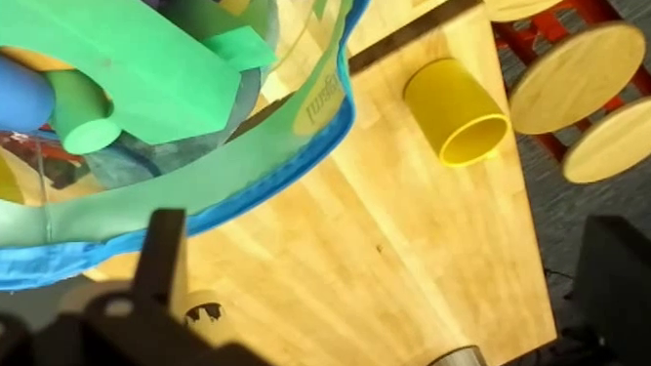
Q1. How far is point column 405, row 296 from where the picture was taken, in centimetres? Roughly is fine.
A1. Estimated at 139cm.

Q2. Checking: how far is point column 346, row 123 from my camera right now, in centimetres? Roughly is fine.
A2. Roughly 39cm.

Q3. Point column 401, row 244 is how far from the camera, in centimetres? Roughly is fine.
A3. I'd say 120cm.

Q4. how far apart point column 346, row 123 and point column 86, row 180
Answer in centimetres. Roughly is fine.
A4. ~17cm

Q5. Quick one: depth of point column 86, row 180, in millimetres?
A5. Somewhere near 439mm.

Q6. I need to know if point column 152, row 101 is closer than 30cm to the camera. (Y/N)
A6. N

